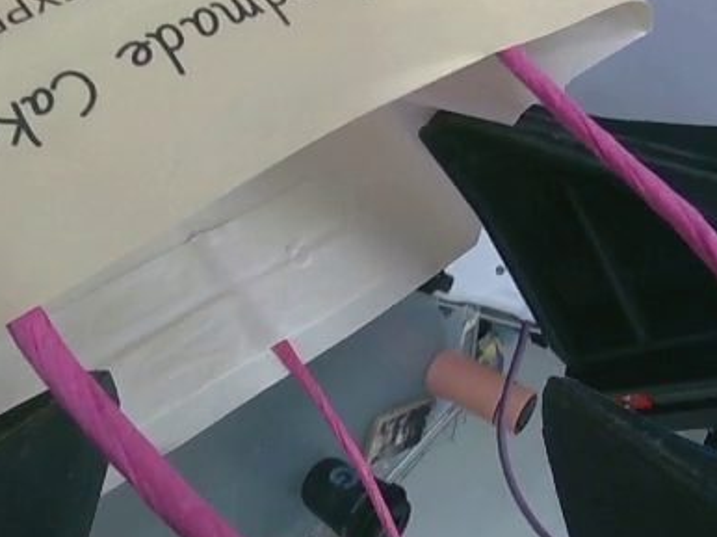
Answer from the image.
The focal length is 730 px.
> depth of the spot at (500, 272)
20.4in
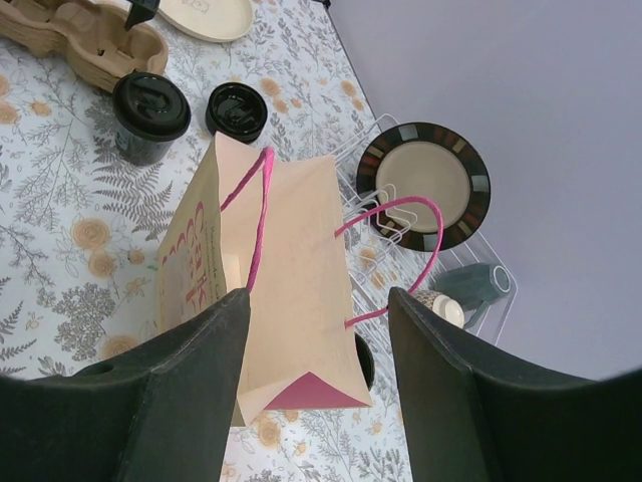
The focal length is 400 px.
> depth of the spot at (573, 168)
24.5in
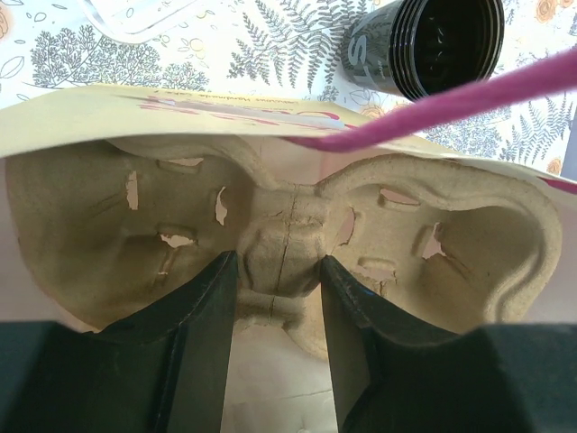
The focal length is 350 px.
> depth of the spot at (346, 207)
6.1in
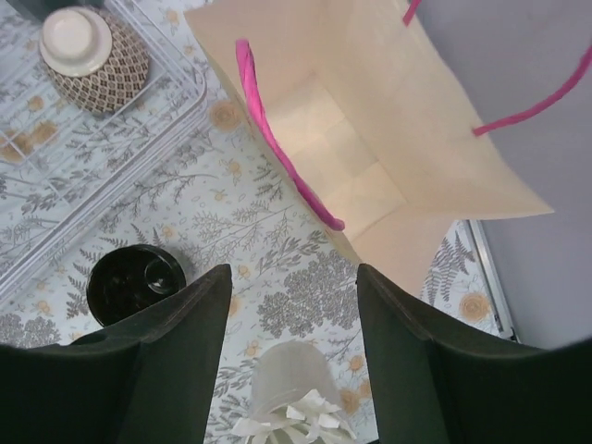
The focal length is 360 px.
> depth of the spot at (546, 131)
14.1in
